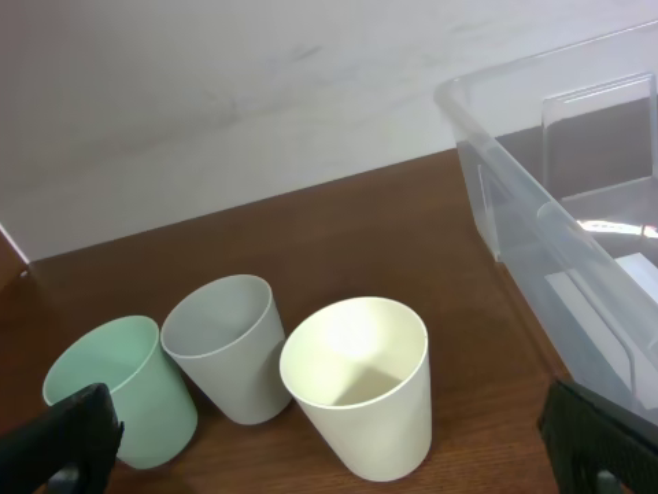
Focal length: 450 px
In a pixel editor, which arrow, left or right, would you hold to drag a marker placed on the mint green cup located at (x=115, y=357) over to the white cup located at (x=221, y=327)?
Right.
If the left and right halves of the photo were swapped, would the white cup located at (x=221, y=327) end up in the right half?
Yes.
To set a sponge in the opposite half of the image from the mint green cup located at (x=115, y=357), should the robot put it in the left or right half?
Right.
